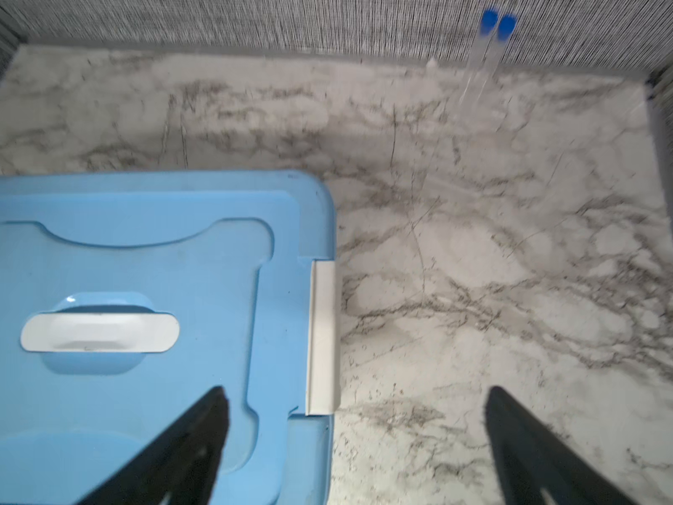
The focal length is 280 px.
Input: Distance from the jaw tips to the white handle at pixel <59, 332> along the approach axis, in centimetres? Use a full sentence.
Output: For the fingertips to be even with the white handle at pixel <59, 332>, the arm must advance 9.2 cm.
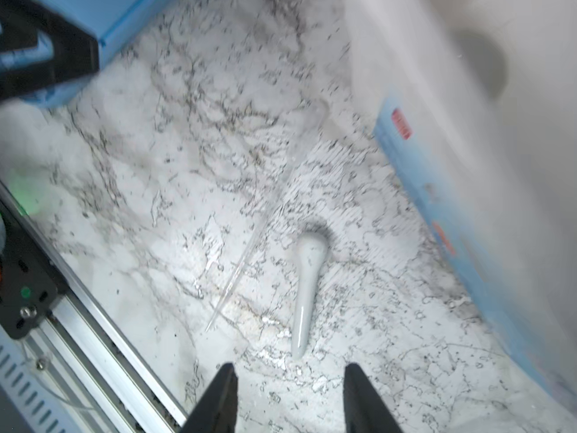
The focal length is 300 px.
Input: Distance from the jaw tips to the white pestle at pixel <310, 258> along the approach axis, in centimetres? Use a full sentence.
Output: For the fingertips to be even with the white pestle at pixel <310, 258>, the arm must advance 13.3 cm.
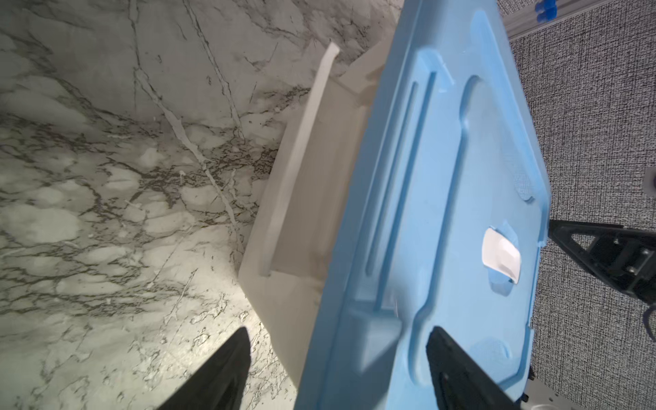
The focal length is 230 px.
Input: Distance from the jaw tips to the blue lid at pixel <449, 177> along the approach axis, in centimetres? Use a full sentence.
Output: For the fingertips to be even with the blue lid at pixel <449, 177>, the arm must advance 5.2 cm.
